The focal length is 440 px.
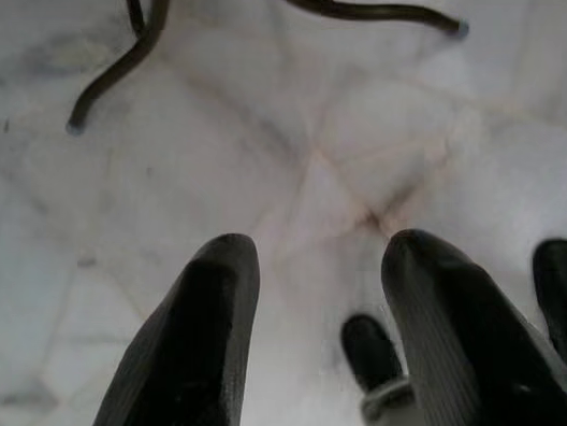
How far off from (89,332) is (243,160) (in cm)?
37.2

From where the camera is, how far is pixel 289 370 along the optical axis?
64.9 cm

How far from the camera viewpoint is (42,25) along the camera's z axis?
2.773ft

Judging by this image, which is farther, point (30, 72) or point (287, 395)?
point (30, 72)

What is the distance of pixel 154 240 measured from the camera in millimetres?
696

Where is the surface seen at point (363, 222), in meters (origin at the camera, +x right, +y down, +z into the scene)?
(0.120, 0.014, 0.654)

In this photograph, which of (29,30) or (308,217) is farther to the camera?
(29,30)

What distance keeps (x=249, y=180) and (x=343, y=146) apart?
0.15 m

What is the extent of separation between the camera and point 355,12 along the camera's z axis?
545mm

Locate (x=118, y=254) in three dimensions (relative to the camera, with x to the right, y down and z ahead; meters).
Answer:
(-0.265, 0.067, 0.704)

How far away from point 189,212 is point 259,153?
5.66 inches

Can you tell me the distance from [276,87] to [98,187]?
0.34m

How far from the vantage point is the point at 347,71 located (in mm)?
675

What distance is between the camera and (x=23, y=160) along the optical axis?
0.79 m

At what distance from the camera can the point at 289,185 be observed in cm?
67.3

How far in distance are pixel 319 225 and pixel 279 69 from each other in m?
0.25

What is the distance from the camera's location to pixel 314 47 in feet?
2.25

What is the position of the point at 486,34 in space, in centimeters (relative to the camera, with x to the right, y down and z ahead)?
(30.6, -26.7, 65.1)

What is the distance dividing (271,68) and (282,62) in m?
0.02

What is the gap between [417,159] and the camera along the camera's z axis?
0.65 meters

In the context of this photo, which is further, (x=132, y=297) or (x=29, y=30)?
(x=29, y=30)
